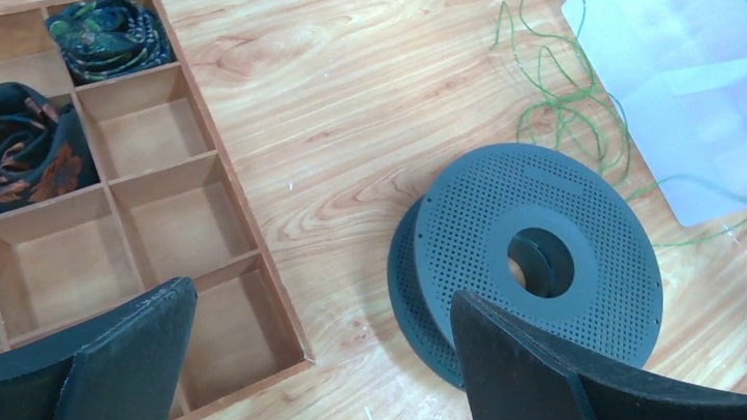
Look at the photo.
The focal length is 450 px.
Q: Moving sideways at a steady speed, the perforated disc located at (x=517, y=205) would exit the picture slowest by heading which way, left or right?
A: left
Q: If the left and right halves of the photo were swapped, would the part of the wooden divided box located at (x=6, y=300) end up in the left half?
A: no
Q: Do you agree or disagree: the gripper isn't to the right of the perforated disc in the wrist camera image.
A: agree
